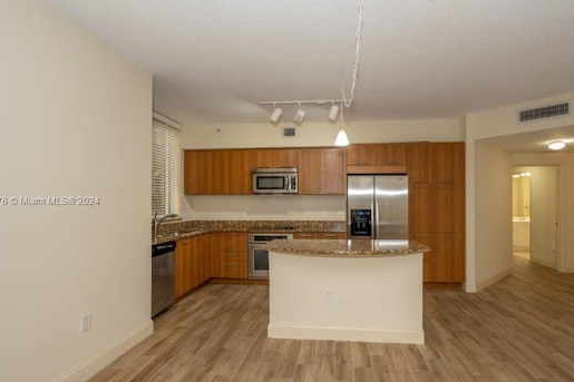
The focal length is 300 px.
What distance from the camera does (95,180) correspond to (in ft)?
8.44

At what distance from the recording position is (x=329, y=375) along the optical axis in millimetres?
2301

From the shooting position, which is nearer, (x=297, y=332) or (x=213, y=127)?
(x=297, y=332)

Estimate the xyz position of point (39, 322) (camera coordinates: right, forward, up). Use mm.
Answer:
(-1597, 2077, -861)

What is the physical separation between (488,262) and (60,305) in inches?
213

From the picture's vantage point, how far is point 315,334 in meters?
2.94

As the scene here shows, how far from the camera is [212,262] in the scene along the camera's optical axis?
16.8 ft

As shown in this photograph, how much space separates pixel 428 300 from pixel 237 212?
347 cm

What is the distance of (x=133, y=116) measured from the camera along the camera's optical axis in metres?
3.05

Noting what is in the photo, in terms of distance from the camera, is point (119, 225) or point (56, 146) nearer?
point (56, 146)

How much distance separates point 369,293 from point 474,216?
2599mm

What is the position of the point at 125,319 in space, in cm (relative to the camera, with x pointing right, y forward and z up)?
(-146, 285, -118)

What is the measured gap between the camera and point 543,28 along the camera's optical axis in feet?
7.15

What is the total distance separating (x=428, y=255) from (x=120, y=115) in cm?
434

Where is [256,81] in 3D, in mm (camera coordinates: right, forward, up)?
(-317, 3438, 1204)

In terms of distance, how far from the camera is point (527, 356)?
2419mm

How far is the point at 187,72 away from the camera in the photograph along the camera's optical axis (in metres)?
3.28

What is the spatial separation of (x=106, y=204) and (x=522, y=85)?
4.41 metres

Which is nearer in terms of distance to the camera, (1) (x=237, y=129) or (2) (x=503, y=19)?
(2) (x=503, y=19)

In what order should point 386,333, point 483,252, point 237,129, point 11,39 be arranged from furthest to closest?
1. point 237,129
2. point 483,252
3. point 386,333
4. point 11,39

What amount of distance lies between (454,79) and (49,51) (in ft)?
11.6

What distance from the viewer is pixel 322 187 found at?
503 cm

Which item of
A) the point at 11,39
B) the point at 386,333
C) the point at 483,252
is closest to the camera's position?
the point at 11,39
